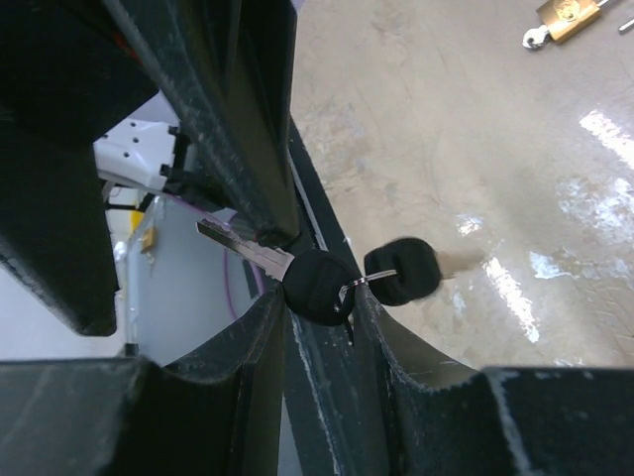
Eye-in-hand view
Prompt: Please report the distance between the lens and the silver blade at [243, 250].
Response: about 14.5 centimetres

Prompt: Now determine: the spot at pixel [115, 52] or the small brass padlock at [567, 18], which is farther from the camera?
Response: the small brass padlock at [567, 18]

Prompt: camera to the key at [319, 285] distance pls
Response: about 14.2 centimetres

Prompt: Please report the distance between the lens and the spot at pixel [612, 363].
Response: about 23.0 centimetres

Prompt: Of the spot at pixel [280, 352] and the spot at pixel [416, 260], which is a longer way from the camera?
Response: the spot at pixel [416, 260]

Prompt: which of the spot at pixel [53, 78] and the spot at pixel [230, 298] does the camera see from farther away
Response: the spot at pixel [230, 298]

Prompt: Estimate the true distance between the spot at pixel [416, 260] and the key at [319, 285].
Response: about 3.9 centimetres

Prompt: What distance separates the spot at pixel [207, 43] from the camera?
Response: about 8.7 centimetres

